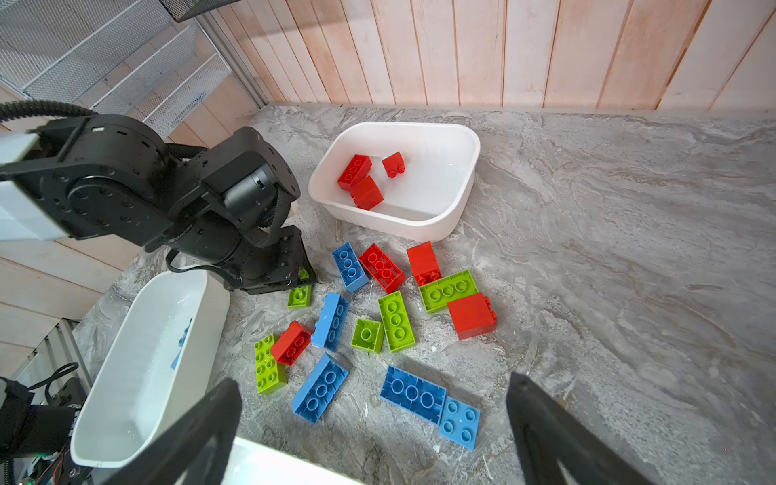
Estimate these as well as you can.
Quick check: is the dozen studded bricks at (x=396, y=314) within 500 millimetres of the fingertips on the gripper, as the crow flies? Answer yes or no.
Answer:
Yes
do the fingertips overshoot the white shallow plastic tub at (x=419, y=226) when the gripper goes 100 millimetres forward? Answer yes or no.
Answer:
No
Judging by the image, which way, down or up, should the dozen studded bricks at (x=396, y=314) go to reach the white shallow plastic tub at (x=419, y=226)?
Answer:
Up
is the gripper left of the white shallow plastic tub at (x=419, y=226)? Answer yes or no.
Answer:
Yes
